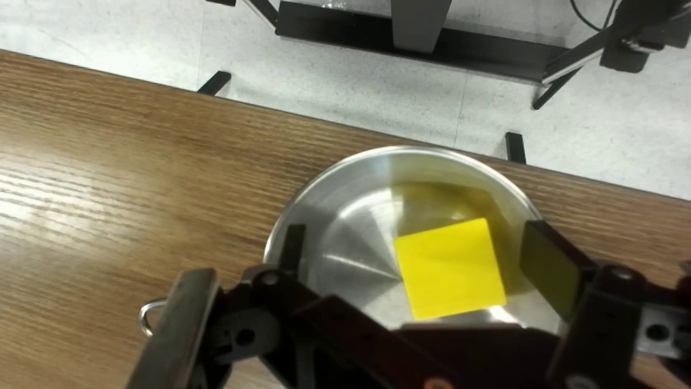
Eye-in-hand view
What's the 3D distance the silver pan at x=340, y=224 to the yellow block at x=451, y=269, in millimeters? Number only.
58
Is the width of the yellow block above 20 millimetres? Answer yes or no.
yes
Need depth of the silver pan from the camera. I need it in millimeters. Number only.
200
